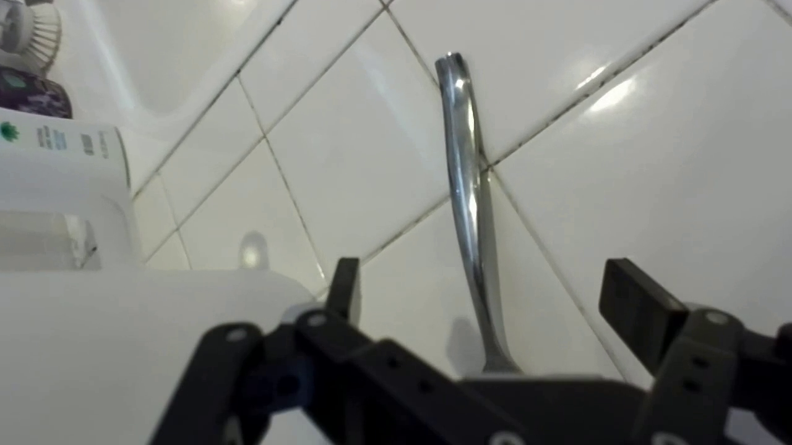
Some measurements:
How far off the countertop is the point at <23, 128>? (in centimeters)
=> 7.1 centimetres
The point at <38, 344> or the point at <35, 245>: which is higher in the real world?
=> the point at <38, 344>
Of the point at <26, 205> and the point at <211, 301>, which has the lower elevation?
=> the point at <211, 301>
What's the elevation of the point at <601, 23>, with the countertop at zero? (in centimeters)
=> 0.0 centimetres
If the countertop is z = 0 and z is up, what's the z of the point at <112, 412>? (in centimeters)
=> 10.5 centimetres
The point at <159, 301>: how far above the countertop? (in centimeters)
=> 8.0 centimetres
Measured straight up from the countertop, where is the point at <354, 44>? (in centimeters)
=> 0.0 centimetres
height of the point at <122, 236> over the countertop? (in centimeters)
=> 8.0 centimetres
